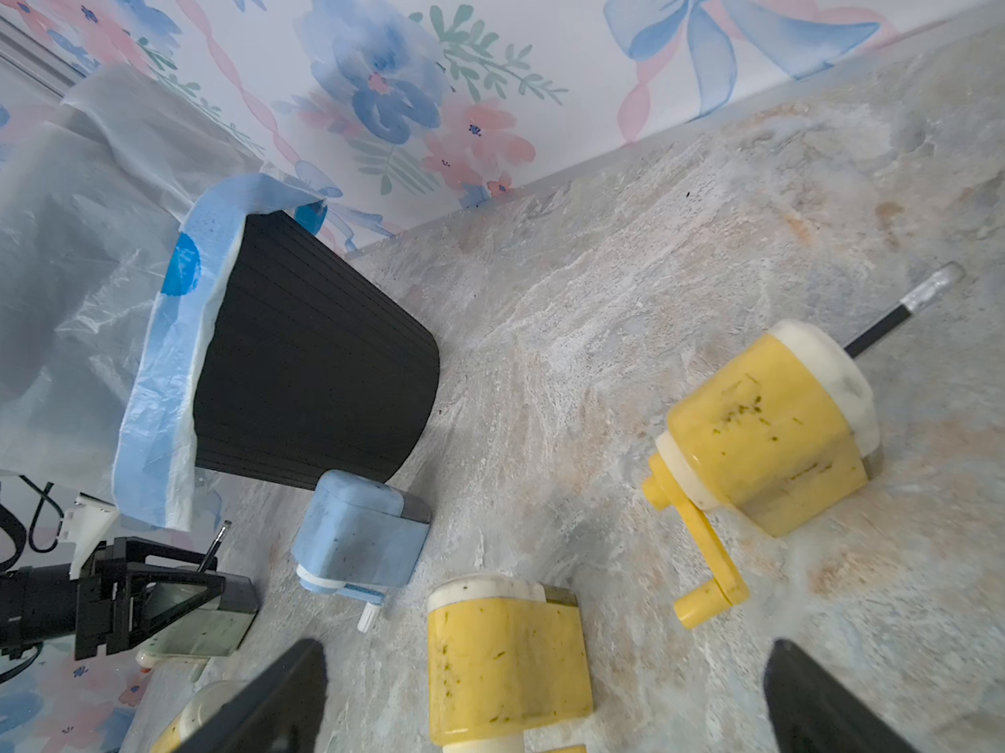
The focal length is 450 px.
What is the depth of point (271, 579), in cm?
48.5
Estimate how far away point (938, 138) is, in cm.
24.0
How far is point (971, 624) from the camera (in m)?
0.168
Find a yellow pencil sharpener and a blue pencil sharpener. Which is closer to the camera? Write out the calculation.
Yellow pencil sharpener: at (506, 645), depth ≈ 20.3 cm
Blue pencil sharpener: at (362, 532), depth ≈ 31.8 cm
Depths: 20.3 < 31.8
Closer: yellow pencil sharpener
